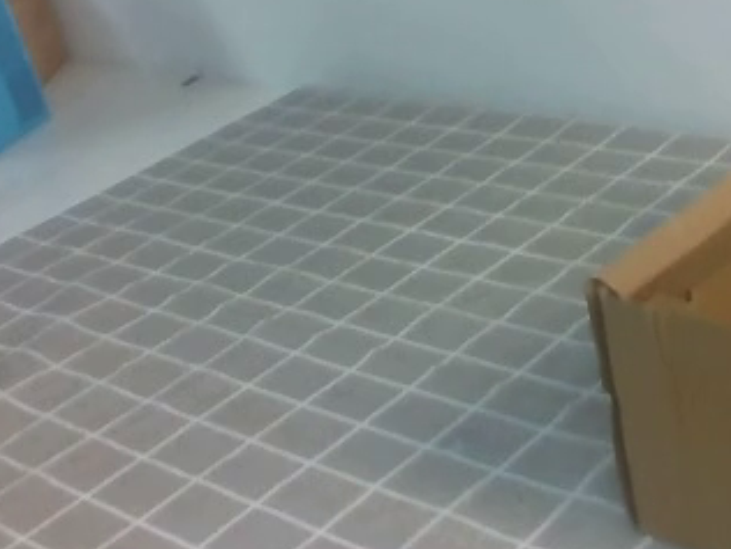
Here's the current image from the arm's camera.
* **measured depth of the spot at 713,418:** 561 millimeters
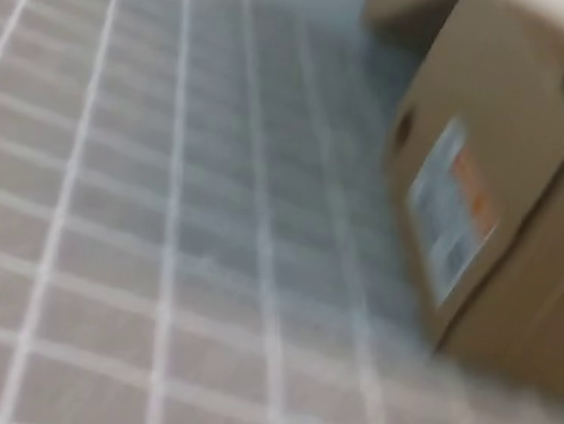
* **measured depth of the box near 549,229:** 401 millimeters
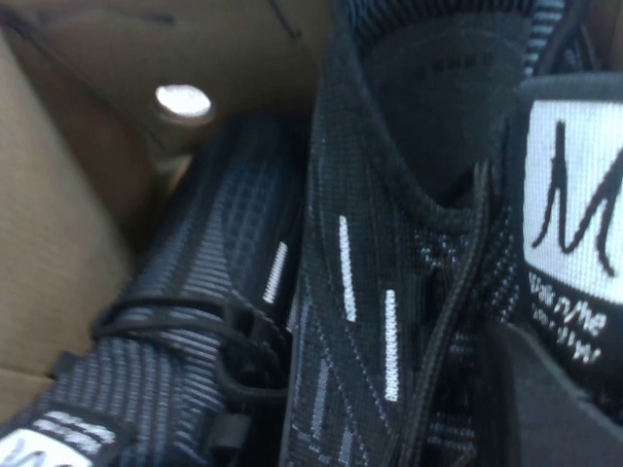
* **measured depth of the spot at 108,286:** 254 millimeters
